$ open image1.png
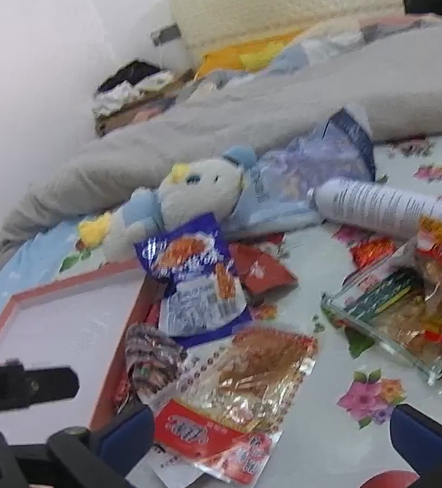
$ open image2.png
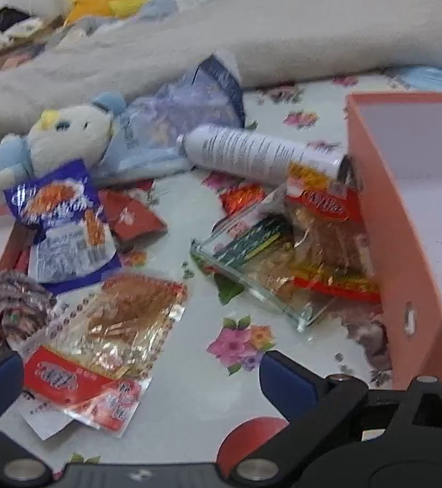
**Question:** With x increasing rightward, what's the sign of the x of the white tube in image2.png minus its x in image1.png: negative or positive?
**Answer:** Negative.

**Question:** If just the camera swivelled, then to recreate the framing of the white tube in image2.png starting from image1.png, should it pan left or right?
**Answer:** Right.

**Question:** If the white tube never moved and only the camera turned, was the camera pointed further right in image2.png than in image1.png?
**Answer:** Yes.

